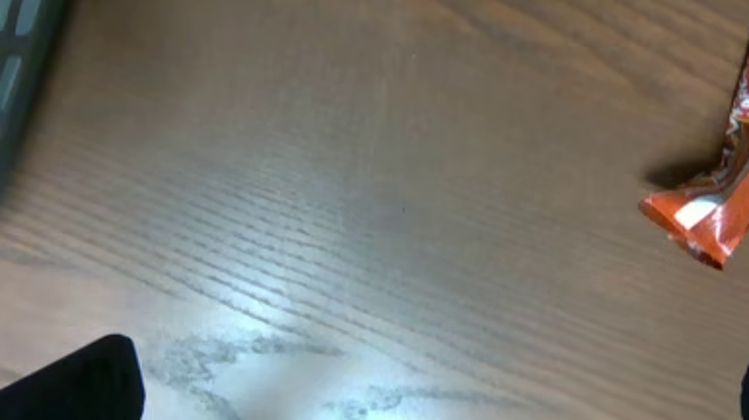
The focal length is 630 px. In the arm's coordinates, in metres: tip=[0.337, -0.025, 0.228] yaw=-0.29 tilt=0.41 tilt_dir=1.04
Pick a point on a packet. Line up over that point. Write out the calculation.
Packet: pixel (701, 212)
Where the gripper would land: (391, 186)
Gap right in the image: about 0.152 m
Gap up in the image: about -0.010 m
Image right, in the arm's axes = (cos(yaw), sin(yaw)) = (cos(-0.29), sin(-0.29)) = (0.958, -0.286)
Image up, in the arm's axes = (-sin(yaw), cos(yaw)) = (0.286, 0.958)
Move = gap right * image right + gap up * image up = 0.152 * (0.958, -0.286) + (-0.010) * (0.286, 0.958) = (0.143, -0.053) m
New position = tip + move = (0.337, -0.025) + (0.143, -0.053) = (0.480, -0.078) m
Distance to move = sqrt(0.143^2 + (-0.053)^2) = 0.153 m
Lined up before moving (within 0.02 m)? 0.153 >= 0.02, so no
